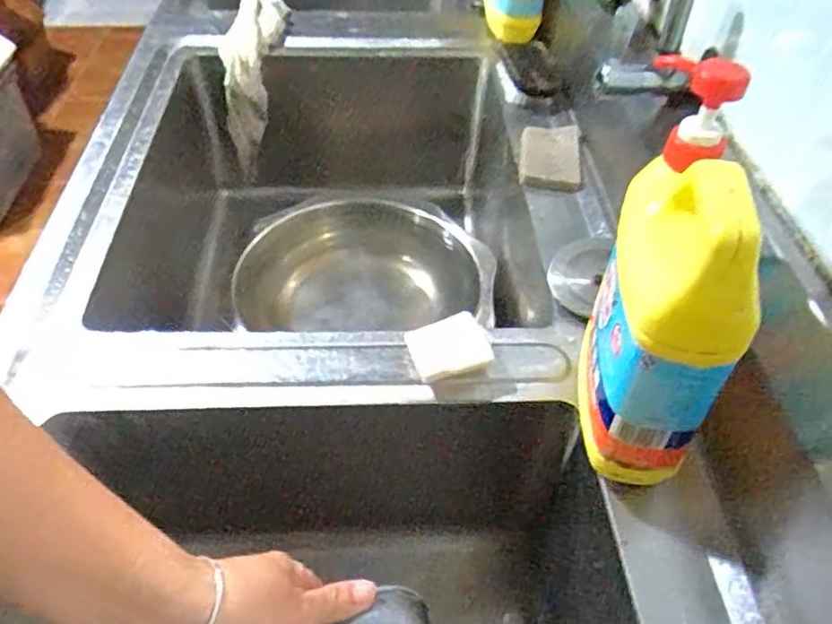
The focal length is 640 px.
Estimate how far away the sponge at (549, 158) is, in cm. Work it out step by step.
Opposite edges: (567, 124), (566, 191)
Real size ≈ 7.9 cm
Apparent size = √((567 − 566)² + (191 − 124)²) = 67 px
Distance = focal length × real size ÷ apparent size = 640 × 7.9 ÷ 67 = 75.5 cm
